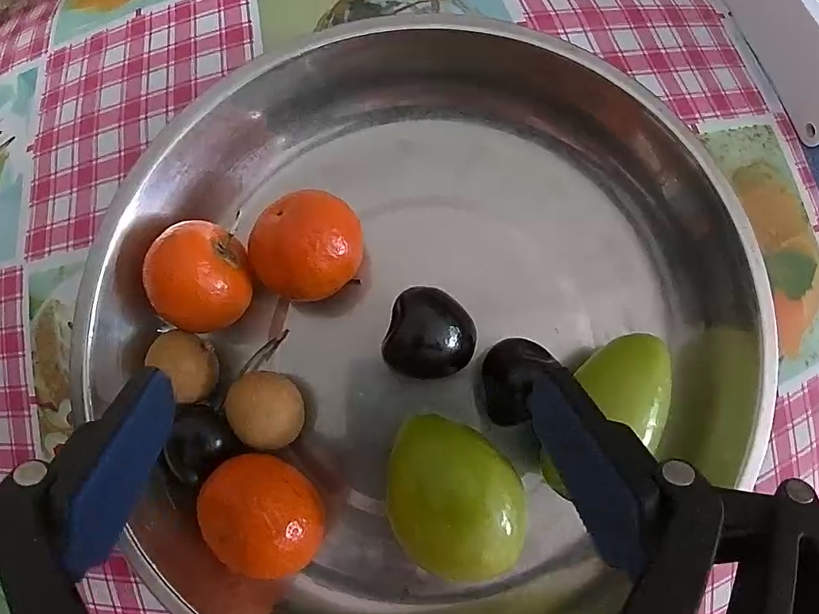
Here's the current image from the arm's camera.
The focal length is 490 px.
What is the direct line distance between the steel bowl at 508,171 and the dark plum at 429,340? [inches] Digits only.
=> 2.9
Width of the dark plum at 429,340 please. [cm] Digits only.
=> 2.8
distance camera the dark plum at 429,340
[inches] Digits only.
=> 5.5
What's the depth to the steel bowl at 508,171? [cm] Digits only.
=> 17.5
